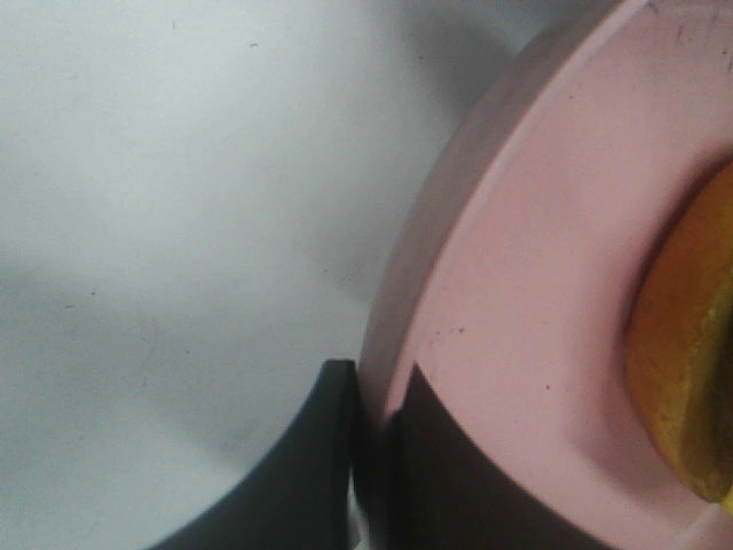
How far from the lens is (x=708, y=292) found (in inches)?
4.88

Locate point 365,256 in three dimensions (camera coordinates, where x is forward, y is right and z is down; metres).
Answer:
(0.240, 0.000, 0.001)

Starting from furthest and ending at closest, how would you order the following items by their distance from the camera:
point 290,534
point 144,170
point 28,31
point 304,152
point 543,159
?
1. point 304,152
2. point 144,170
3. point 28,31
4. point 543,159
5. point 290,534

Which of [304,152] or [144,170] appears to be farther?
[304,152]

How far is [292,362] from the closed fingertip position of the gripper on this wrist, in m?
0.124

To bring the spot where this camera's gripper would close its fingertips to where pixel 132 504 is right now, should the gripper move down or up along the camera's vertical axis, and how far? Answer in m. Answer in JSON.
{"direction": "down", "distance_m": 0.066}

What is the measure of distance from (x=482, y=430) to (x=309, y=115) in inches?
4.98

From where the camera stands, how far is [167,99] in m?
0.176

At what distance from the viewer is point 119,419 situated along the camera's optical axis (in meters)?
0.207

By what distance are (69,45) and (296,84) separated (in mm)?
69

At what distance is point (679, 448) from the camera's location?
13.0 cm

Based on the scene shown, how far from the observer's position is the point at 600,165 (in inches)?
4.58

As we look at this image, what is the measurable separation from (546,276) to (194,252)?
125 mm

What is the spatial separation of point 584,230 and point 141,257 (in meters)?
0.138

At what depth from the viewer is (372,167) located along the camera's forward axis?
226 mm

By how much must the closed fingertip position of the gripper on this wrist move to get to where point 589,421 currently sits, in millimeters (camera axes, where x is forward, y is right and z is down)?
(15, 52, 8)

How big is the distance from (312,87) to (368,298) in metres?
0.094

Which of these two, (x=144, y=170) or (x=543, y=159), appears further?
(x=144, y=170)

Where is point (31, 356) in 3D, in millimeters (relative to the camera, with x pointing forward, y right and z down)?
(182, -105, 33)

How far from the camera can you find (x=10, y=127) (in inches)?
6.18

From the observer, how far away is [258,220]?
8.15 inches

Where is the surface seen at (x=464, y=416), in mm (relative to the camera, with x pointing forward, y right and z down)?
(119, 20, 34)

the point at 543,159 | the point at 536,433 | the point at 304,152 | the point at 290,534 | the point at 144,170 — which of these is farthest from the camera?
the point at 304,152

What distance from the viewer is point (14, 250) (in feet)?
0.552

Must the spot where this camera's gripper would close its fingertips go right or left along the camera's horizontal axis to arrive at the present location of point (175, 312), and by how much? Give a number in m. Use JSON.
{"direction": "left", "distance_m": 0.068}

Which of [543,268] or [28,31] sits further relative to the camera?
[28,31]
